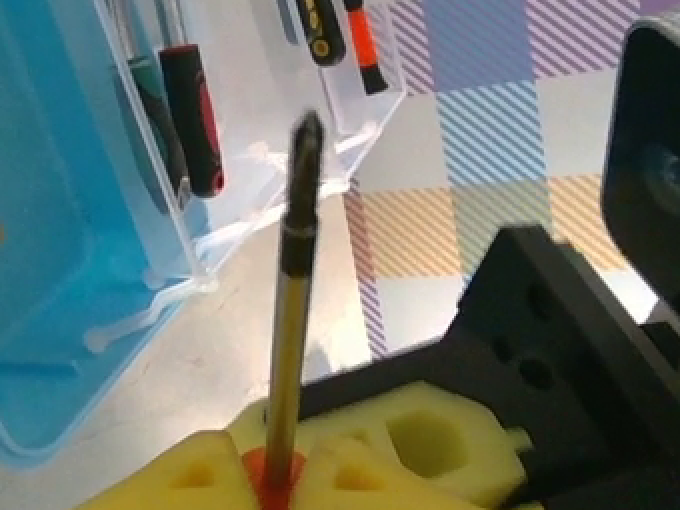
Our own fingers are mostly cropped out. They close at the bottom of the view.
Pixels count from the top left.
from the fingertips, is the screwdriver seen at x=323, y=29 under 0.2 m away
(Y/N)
N.
